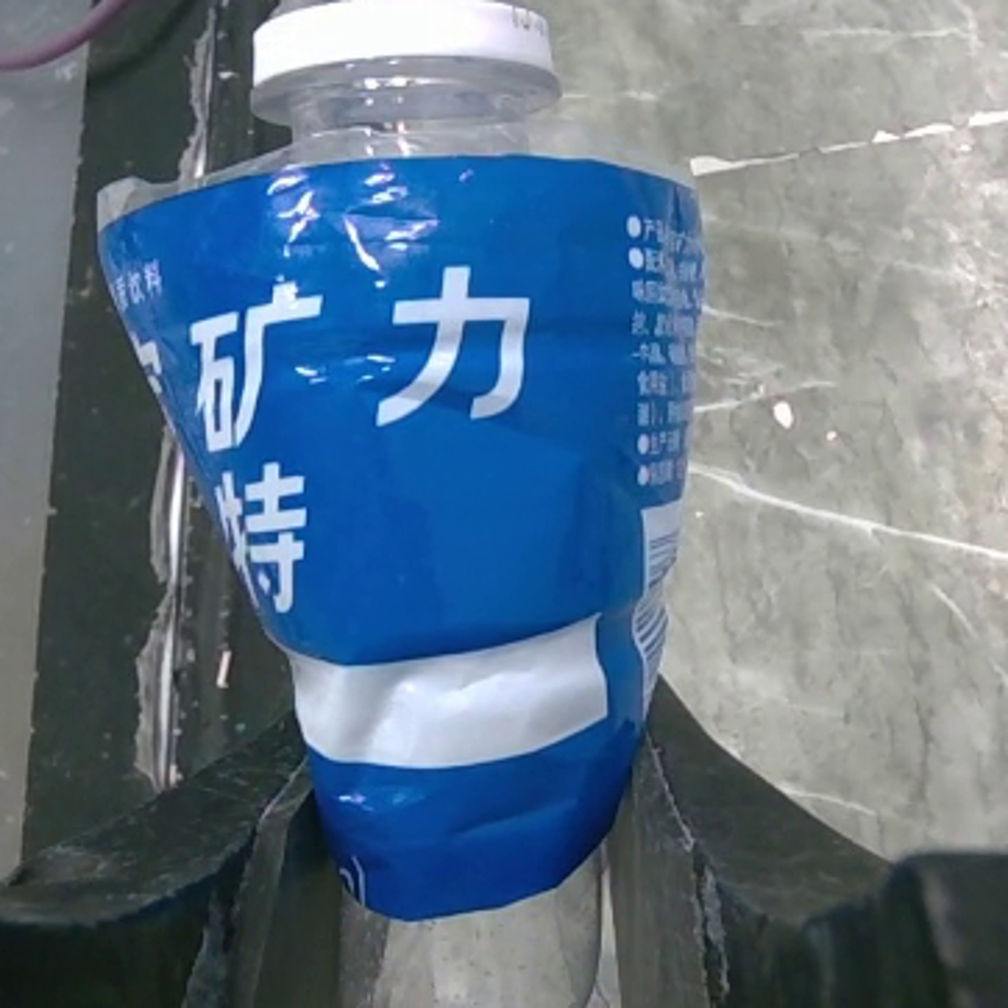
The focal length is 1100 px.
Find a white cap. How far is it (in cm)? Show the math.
Pixel: (385, 26)
Opposite edges: (253, 42), (545, 34)
Size in the image = sqrt((545 - 253)^2 + (42 - 34)^2) = 292 px
True size ≈ 2.8 cm
Distance = focal length * true size / size in the image = 1100 * 2.8 / 292 = 10.5 cm
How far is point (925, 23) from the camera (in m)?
0.336
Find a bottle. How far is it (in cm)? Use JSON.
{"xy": [416, 321], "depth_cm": 8.7}
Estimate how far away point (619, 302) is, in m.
0.096
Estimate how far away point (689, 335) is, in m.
0.108
